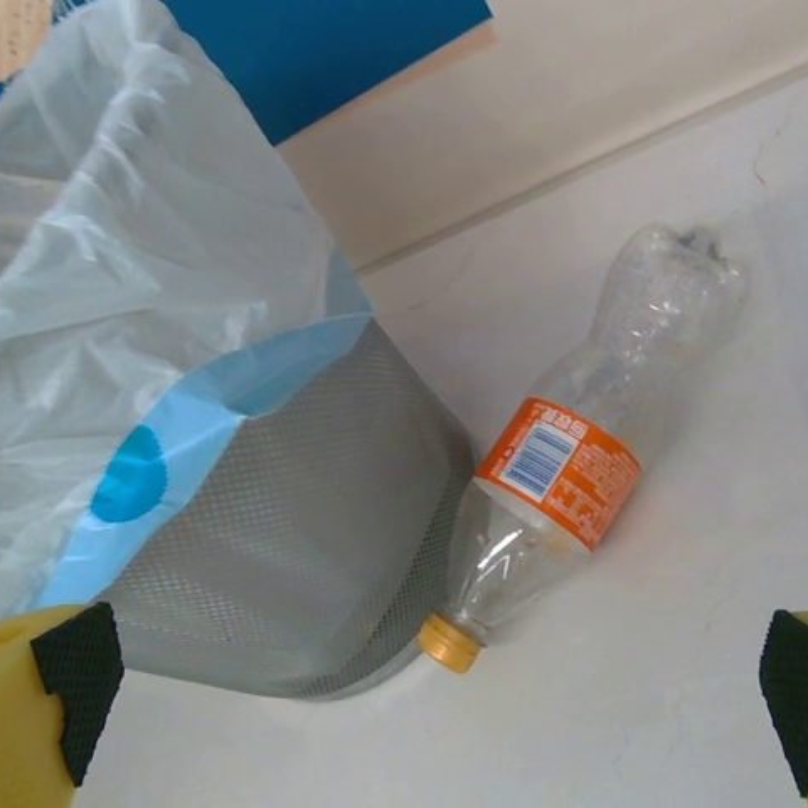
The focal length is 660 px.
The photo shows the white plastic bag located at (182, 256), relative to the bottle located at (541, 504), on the left.
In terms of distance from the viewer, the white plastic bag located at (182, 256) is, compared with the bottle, closer.
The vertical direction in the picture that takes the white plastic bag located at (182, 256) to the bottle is down.
